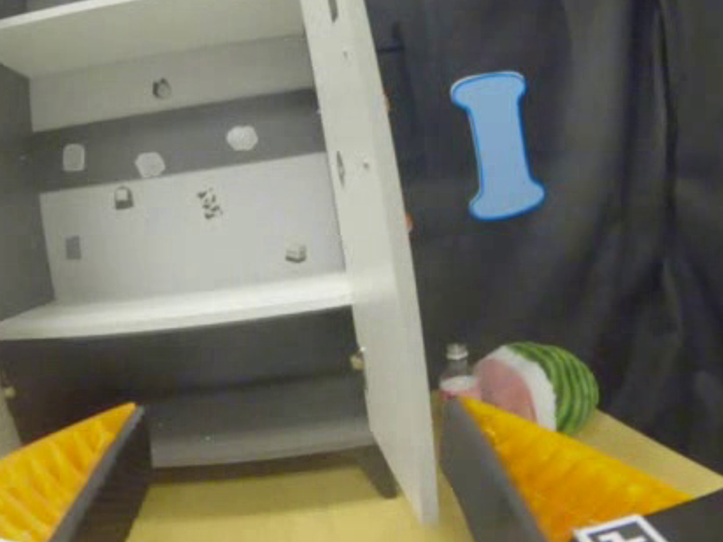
* **the shoe cabinet at (162, 183) distance to camera:** 35.3 in
* **point (646, 256) depth (from camera):** 44.6 in
* **point (144, 314) depth:** 26.1 in
* **camera-nearest of point (509, 178) and point (200, 107):** Point (200, 107)
* **camera range to point (522, 83):** 39.7 in
* **line length point (200, 107) to the shoe cabinet at (162, 183):** 6.3 in
* **point (64, 65) distance to camera:** 30.9 in
